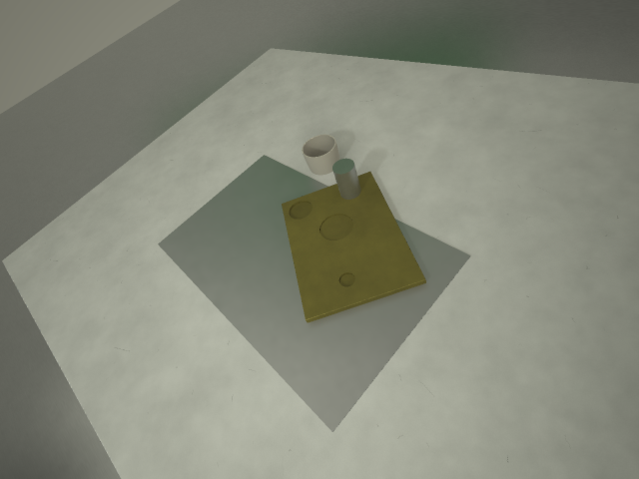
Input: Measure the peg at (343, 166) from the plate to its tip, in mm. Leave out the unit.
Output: 50
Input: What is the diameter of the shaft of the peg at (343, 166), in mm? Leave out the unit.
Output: 30
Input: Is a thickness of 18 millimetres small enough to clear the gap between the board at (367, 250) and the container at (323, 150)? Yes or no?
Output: yes
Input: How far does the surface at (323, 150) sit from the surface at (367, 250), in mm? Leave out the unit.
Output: 228
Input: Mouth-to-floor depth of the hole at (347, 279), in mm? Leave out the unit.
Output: 4
